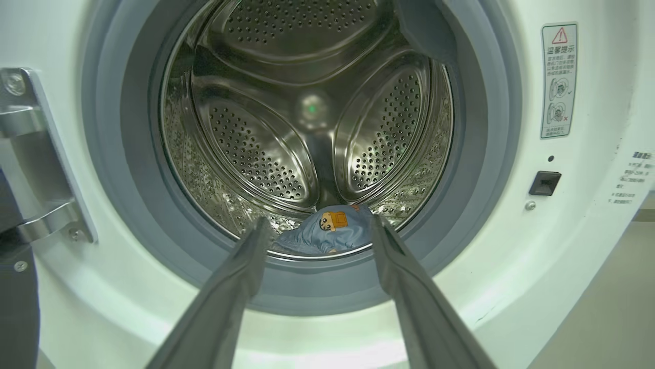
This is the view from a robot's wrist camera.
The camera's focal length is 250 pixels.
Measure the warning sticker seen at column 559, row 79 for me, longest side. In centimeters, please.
8.1
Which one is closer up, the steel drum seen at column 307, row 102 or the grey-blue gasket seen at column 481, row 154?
grey-blue gasket
